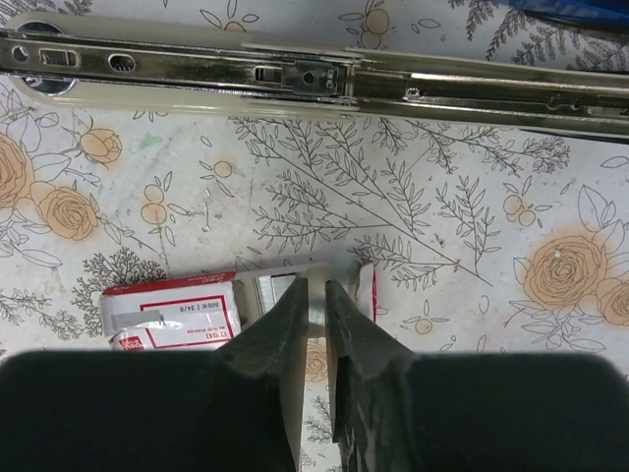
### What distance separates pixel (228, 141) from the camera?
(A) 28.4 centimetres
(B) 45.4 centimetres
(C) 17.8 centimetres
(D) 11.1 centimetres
C

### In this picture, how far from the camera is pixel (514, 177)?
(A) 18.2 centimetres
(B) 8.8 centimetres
A

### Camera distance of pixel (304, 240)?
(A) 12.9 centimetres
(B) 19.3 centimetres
B

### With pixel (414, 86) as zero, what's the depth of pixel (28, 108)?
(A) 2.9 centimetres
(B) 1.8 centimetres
A

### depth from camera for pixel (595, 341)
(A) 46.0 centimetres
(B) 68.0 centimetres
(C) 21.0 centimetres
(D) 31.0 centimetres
C

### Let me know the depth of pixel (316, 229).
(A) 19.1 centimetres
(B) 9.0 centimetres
A

